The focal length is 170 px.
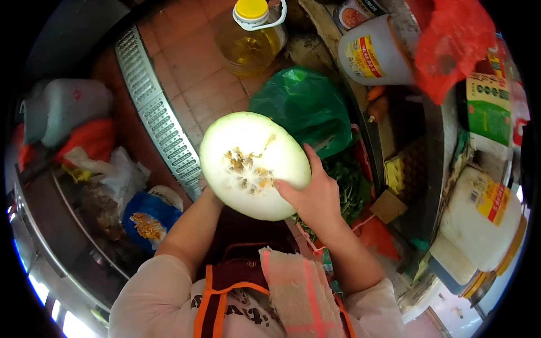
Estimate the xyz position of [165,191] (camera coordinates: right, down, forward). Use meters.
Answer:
(-0.606, 0.161, 0.873)

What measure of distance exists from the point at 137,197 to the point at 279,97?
31.38 inches

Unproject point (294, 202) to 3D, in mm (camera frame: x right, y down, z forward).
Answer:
(36, 55, 246)

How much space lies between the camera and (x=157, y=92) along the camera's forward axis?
77.3 centimetres

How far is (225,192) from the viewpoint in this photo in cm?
31.7

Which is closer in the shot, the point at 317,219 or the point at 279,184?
the point at 317,219

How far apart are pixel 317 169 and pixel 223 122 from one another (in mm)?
165

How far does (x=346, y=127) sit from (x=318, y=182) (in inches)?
9.73

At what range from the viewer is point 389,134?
1.645 ft

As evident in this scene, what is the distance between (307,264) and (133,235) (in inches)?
39.41

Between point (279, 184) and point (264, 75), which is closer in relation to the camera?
point (279, 184)

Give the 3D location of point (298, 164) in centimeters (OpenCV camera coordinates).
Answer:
(4.2, 0.1, 25.3)

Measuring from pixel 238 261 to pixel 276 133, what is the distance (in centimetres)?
33.2

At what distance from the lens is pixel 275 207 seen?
0.300 metres

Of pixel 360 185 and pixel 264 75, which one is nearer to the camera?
pixel 360 185

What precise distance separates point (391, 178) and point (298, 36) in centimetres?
72.6

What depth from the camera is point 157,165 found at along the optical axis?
89.4 centimetres

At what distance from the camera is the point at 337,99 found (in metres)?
0.430

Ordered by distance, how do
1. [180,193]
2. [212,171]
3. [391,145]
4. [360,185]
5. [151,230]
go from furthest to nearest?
[180,193]
[151,230]
[360,185]
[391,145]
[212,171]

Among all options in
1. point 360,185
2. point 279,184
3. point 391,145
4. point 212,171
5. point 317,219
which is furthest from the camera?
point 360,185

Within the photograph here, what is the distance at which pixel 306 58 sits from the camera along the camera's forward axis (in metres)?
0.668

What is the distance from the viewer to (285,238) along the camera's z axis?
54.3 centimetres

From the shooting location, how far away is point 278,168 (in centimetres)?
26.9
